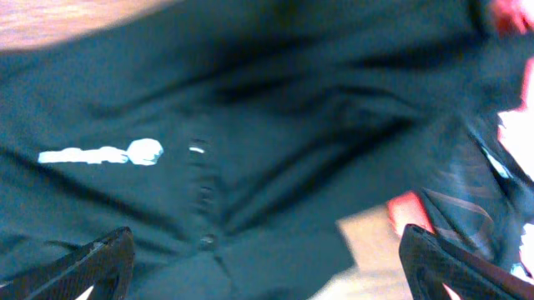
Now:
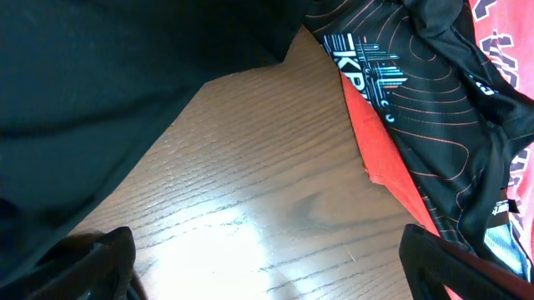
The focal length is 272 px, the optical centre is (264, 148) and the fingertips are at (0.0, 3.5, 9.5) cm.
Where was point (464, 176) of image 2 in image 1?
[483, 234]
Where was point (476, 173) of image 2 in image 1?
[495, 234]
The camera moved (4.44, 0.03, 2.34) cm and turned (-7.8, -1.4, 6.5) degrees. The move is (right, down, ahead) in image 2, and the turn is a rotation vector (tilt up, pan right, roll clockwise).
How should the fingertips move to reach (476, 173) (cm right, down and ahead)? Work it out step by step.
In image 1: (495, 234)
Lens distortion: small
With the camera's turn undone = (495, 234) rotated by (7.8, 1.4, -6.5) degrees = (506, 170)
Shift in x = 506 − 476 = 30 px
Pixels from centre = 506 − 264 = 242 px
Depth = (focal length × move right − pixels from centre × move ahead) ÷ shift = (272 × 4.44 − 242 × 2.34) ÷ 30 = (1207.68 − 566.28) ÷ 30 = 641.4 ÷ 30 = 21.4 cm
Right of the camera ≈ 16.9 cm
Down from the camera ≈ 2.0 cm
Offset = (right, down, depth) − fingertips = (16.9, 2.0, 21.4) − (0.0, 3.5, 9.5) = (16.9, -1.5, 11.9) cm
If I closed now, would that point be between the fingertips? no
